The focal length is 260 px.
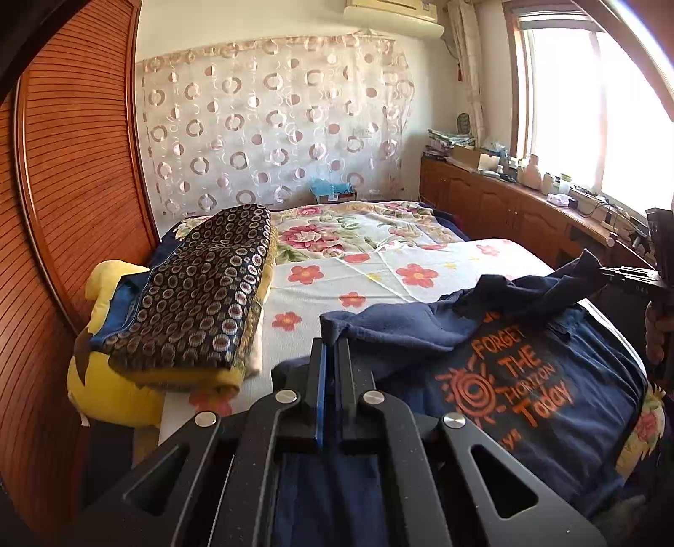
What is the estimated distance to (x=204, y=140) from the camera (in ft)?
4.928

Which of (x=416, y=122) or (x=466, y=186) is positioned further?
(x=416, y=122)

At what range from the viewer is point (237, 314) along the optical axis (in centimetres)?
22.2

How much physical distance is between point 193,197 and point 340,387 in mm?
2039

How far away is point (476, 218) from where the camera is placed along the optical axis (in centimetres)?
152.0

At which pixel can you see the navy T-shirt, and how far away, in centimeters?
[527, 379], 20.1 centimeters

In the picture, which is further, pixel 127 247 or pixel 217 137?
pixel 217 137

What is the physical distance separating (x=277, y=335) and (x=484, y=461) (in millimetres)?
258

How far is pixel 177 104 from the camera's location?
4.211 feet

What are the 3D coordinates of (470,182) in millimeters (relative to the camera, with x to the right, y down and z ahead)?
(948, -685, 1493)

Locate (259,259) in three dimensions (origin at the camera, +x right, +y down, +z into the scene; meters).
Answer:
(-0.084, -0.028, 0.303)

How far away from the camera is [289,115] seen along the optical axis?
1.578 meters

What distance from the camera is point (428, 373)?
0.224m

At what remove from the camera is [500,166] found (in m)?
1.383

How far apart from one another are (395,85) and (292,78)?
0.793 meters

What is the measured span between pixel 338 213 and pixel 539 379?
1205mm

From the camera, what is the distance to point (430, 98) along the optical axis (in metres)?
1.669

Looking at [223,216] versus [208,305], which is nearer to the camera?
[208,305]
